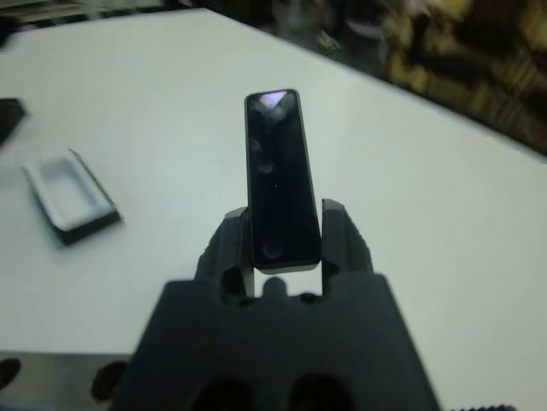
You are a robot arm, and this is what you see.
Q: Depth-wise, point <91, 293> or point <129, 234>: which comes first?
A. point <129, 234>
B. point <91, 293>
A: B.
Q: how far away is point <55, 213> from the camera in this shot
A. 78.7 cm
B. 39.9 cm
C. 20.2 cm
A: C.
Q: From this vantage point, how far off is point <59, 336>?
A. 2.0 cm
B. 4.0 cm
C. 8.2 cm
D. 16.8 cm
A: D.
